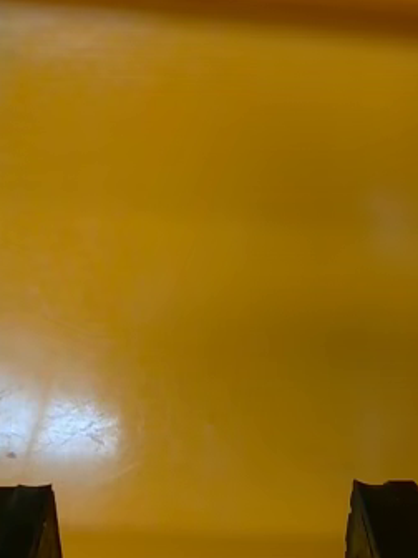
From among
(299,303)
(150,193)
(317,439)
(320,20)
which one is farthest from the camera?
(317,439)

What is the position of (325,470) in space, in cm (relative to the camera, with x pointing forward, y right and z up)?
(29.2, 5.0, -8.1)

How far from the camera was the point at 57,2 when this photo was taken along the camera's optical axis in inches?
8.20

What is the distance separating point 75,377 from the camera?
10.59 inches

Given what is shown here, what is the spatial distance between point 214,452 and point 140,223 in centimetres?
10.7

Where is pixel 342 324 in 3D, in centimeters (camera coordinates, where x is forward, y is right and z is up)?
(26.3, 5.3, -1.8)

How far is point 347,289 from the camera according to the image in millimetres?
257

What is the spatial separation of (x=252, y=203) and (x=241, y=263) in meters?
0.024

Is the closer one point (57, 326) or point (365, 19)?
point (365, 19)

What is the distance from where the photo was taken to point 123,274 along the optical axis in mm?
251

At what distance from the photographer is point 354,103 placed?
0.743 feet

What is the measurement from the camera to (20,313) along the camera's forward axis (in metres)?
0.256

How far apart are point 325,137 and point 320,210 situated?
2.8cm

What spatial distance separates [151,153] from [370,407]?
0.140 m

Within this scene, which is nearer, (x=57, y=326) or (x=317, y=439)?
(x=57, y=326)

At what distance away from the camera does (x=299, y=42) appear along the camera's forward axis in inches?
8.53

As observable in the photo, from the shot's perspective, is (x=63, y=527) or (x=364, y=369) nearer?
(x=364, y=369)

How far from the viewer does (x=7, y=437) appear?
28.0 cm

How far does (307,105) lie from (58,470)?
0.183 meters

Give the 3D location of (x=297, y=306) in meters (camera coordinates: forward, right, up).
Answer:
(0.259, 0.035, -0.010)

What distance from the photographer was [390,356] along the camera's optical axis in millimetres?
270

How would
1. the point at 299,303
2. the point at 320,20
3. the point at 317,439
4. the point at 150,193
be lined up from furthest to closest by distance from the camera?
the point at 317,439
the point at 299,303
the point at 150,193
the point at 320,20

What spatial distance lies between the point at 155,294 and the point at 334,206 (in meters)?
0.076
